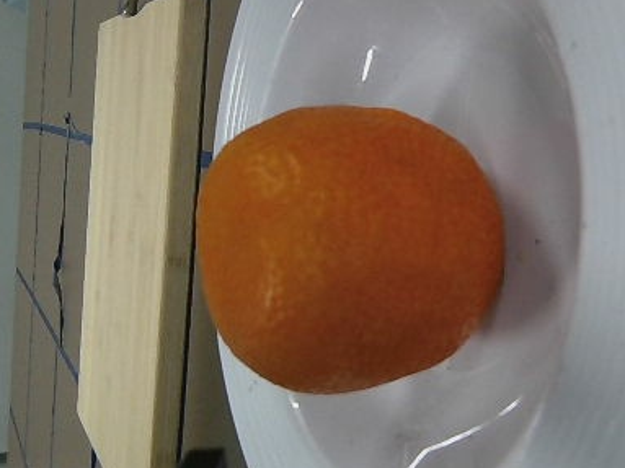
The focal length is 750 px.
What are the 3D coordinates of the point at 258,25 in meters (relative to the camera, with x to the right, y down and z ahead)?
(-0.019, -0.075, 0.269)

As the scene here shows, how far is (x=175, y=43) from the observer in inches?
16.91

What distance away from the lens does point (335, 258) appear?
0.511 feet

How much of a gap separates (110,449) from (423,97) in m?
0.420

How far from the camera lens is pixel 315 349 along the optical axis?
164 millimetres

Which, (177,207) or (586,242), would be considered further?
(177,207)

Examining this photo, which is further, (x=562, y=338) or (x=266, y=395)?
(x=266, y=395)

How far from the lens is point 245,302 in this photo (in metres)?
0.169

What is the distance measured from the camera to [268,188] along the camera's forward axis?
16.4 centimetres

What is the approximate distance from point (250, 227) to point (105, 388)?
44.5 cm

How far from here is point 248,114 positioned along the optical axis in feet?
0.921

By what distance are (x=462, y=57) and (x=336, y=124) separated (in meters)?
0.050

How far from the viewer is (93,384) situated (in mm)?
613

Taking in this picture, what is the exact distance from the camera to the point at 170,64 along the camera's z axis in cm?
43.6

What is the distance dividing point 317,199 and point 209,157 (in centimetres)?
27.3

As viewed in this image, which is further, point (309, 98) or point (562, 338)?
point (309, 98)

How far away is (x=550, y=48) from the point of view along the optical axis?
0.502ft

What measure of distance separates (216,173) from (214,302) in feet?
0.101

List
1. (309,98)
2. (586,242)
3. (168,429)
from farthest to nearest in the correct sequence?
(168,429) → (309,98) → (586,242)

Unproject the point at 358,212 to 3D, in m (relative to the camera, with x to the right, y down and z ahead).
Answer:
(0.010, -0.004, 0.157)

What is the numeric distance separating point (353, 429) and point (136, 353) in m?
0.289

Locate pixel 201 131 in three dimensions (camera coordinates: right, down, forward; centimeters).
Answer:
(-6.3, -5.9, 43.8)

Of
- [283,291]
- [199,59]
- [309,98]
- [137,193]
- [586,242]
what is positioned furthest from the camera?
[137,193]
